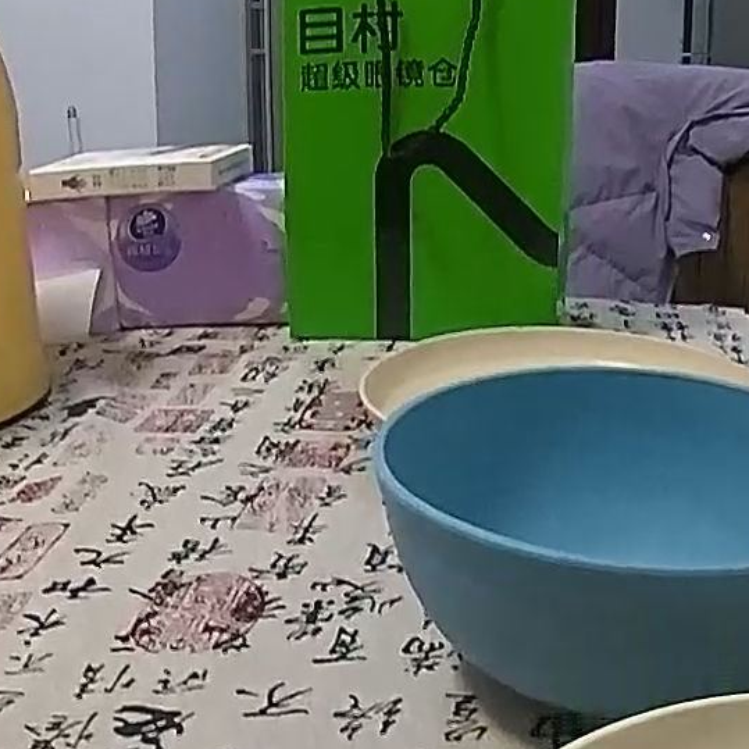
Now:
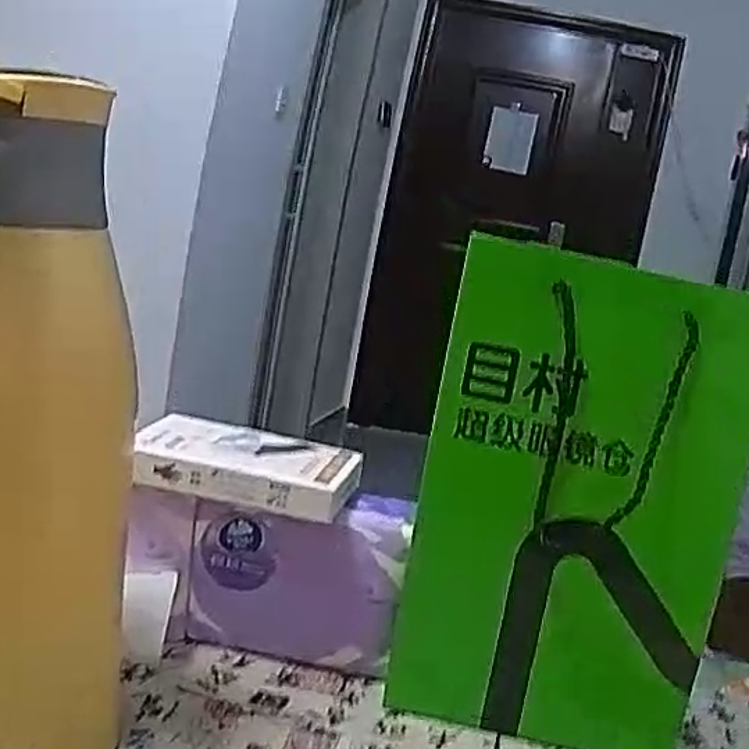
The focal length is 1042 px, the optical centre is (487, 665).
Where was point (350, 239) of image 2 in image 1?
hidden
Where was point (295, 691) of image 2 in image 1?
[212, 341]
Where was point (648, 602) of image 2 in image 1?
[499, 191]
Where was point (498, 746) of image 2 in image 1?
[391, 346]
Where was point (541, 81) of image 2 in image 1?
out of view
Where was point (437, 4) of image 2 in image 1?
out of view
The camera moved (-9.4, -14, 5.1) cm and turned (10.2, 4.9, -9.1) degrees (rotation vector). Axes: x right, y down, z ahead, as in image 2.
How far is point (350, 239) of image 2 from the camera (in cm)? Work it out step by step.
Match in image 1: hidden, so can't triangulate
Estimated depth ≈ 422.3 cm
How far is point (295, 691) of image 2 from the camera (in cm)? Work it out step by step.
Match in image 1: (212, 341)
Lens distortion: too large to triangulate
Estimated depth ≈ 59.4 cm
